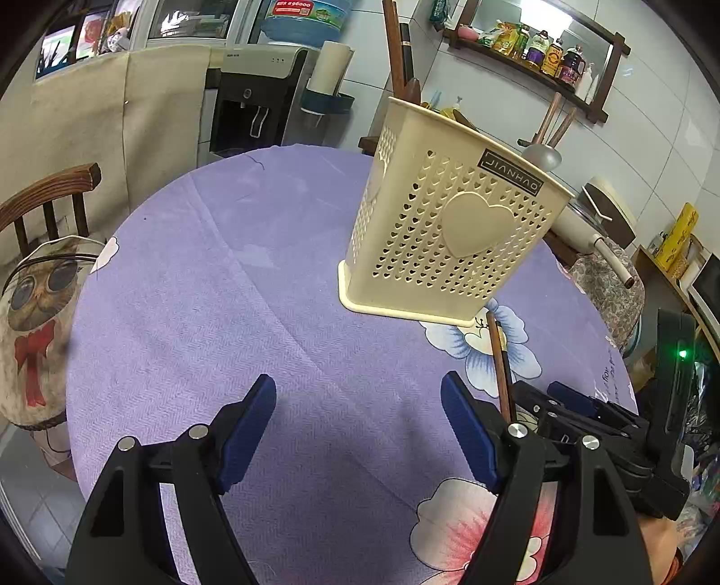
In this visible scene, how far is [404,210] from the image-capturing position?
6.22 inches

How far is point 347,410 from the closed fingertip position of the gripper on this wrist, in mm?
42

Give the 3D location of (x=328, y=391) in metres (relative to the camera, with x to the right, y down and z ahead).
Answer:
(-0.019, 0.055, 0.165)

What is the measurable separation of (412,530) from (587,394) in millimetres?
261

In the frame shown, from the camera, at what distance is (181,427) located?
0.385ft

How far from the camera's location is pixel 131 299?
156 mm

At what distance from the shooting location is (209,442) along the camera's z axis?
66 millimetres

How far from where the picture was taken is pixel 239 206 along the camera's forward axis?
0.904 ft

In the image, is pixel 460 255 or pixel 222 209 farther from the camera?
pixel 222 209

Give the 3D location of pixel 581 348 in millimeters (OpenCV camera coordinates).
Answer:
(305, 63, 286)

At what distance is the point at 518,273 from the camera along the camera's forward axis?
36.8 cm

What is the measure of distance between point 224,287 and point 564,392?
0.31 metres

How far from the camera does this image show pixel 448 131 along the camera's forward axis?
120 millimetres

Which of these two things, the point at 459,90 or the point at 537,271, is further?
the point at 459,90

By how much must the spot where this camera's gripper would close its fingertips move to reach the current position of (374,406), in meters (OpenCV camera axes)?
(0.009, 0.031, 0.036)

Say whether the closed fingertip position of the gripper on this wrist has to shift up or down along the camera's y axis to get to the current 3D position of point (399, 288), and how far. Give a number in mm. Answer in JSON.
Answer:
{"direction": "up", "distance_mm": 46}

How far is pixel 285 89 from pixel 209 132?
14.68 inches

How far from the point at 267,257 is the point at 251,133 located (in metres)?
0.74

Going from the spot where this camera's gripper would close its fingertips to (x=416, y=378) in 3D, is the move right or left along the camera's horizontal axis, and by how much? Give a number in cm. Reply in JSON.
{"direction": "right", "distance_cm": 4.1}

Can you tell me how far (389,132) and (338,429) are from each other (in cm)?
18.4

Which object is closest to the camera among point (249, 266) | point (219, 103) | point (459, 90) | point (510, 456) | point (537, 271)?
point (510, 456)

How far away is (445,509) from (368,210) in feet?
0.65

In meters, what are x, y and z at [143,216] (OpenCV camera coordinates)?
(-0.233, -0.093, 0.220)

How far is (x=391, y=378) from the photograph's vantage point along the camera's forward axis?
0.19 meters

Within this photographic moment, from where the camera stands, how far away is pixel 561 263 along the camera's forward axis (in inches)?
27.91

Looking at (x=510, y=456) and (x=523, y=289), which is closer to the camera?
(x=510, y=456)

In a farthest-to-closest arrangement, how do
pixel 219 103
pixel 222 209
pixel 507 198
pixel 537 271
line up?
pixel 219 103, pixel 537 271, pixel 222 209, pixel 507 198
